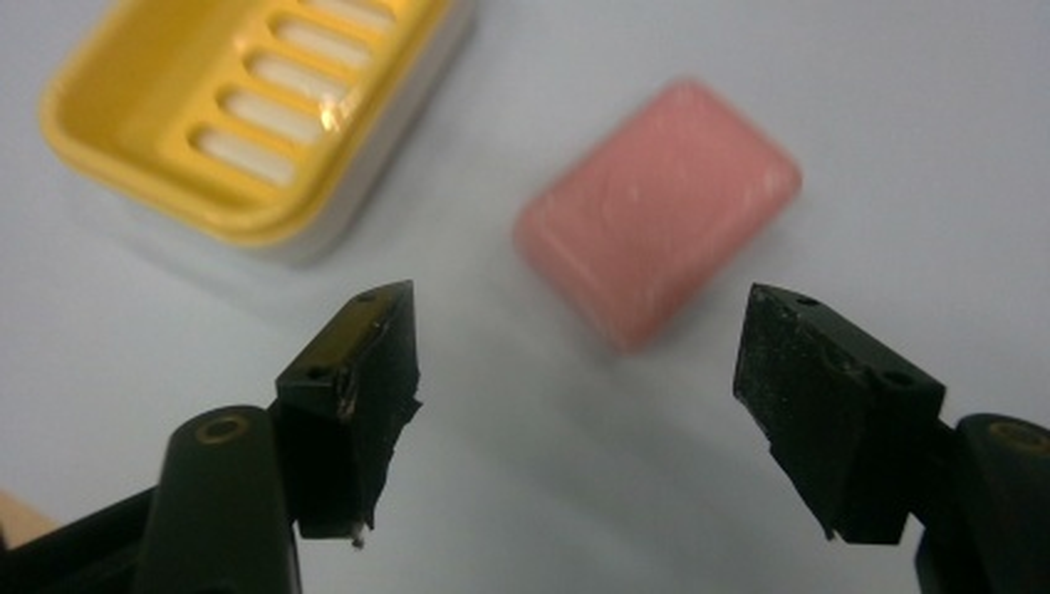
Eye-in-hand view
**Can I get the width of the soap seen at (657, 211)? Give it in centimeters.**
5.0cm.

**How much is the distance from the dish seen at (149, 186) to the soap seen at (657, 211)? Give it in centimeters.**
14.4cm.

**Next: overall length of the soap seen at (657, 211). Give it in centimeters.**
7.8cm.

